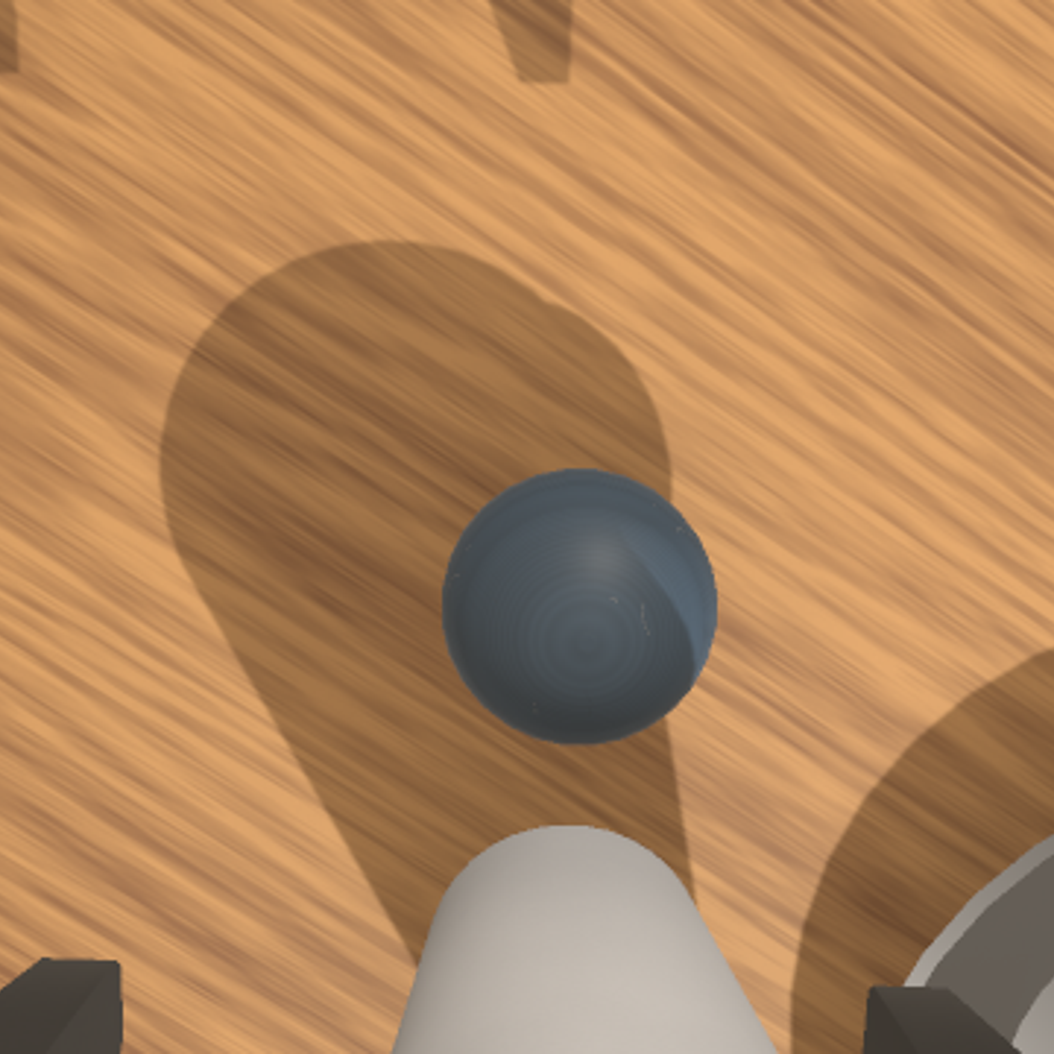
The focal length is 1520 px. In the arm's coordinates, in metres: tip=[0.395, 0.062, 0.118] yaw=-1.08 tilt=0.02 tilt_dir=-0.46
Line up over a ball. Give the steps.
Ball: at (578, 607)
Spot straight below the gripper: (491, 671)
Offset right in the image ≈ 0.012 m
Offset up in the image ≈ 0.023 m
Image right, in the arm's axes = (cos(yaw), sin(yaw)) = (cos(-1.08), sin(-1.08)) = (0.471, -0.882)
Image up, in the arm's axes = (-sin(yaw), cos(yaw)) = (0.882, 0.471)
Move = offset right · image right + offset up · image up = 0.012 · (0.471, -0.882) + 0.023 · (0.882, 0.471) = (0.026, 0.000) m
Target = tip + move = (0.395, 0.062) + (0.026, 0.000) = (0.421, 0.062) m
Length of the move = √(0.026² + 0.000²) = 0.026 m
Lined up already (within 0.02 m)? 0.026 ≥ 0.02, so no
